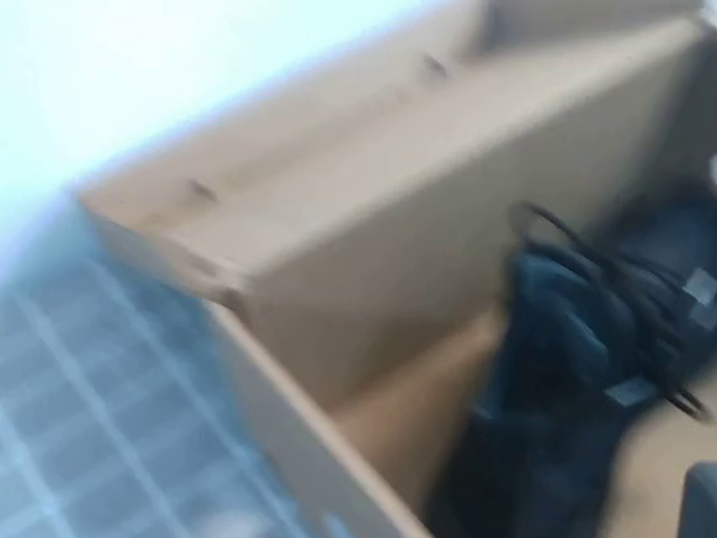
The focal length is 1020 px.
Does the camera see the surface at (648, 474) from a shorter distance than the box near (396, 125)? yes
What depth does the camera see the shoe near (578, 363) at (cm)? The shoe near (578, 363) sits about 47.1 cm away.
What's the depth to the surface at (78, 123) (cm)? 62.0 cm or so.
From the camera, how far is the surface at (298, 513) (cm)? Depth: 52.2 cm.
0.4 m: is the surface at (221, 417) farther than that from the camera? yes
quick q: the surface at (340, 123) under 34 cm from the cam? no
